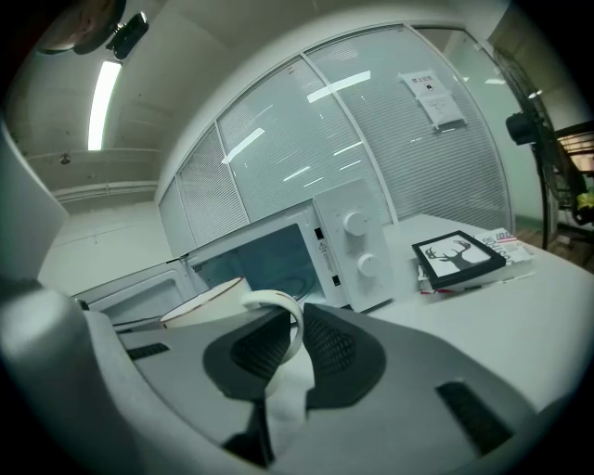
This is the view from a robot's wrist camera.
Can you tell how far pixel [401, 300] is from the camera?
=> Around 23.5 centimeters.
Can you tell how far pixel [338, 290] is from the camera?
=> Around 27.3 centimeters.
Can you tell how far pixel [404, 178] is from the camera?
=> Around 72.3 centimeters.
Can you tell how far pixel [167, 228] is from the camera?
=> Around 204.9 centimeters.
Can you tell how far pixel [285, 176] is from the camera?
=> Around 100.9 centimeters.
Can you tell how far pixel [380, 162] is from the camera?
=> Around 75.7 centimeters.
